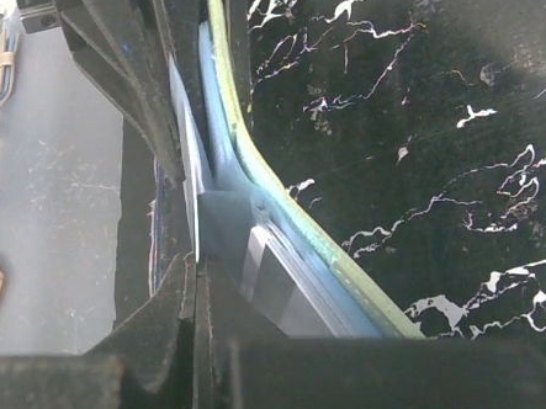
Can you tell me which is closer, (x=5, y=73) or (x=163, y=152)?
(x=163, y=152)

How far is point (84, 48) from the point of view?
0.666ft

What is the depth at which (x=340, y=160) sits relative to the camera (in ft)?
0.917

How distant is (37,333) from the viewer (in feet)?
1.624

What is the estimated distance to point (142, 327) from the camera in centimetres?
9.4

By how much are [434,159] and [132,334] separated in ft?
0.603

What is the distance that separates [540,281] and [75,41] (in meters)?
0.195

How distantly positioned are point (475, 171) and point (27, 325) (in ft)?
1.500

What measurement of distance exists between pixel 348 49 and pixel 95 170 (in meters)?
0.281

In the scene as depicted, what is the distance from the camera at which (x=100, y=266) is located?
43.1 centimetres

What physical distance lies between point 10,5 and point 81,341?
63.2cm

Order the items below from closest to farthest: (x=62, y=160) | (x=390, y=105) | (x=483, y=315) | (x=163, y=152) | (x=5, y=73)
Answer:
(x=163, y=152) < (x=483, y=315) < (x=390, y=105) < (x=62, y=160) < (x=5, y=73)

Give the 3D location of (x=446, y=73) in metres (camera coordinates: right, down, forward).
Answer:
(0.076, -0.058, 0.247)

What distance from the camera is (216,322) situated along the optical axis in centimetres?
9.9

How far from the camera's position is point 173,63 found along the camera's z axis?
0.537ft

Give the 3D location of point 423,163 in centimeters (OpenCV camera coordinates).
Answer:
(6.5, -1.8, 24.6)

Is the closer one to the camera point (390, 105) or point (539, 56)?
point (539, 56)

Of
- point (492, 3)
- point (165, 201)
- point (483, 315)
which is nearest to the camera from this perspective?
point (483, 315)

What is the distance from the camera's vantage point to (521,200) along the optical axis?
214mm

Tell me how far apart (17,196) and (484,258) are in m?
0.561

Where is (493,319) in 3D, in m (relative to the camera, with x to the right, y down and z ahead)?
(0.082, 0.043, 0.212)

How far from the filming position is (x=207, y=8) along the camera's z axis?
0.166 metres

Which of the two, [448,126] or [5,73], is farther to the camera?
[5,73]
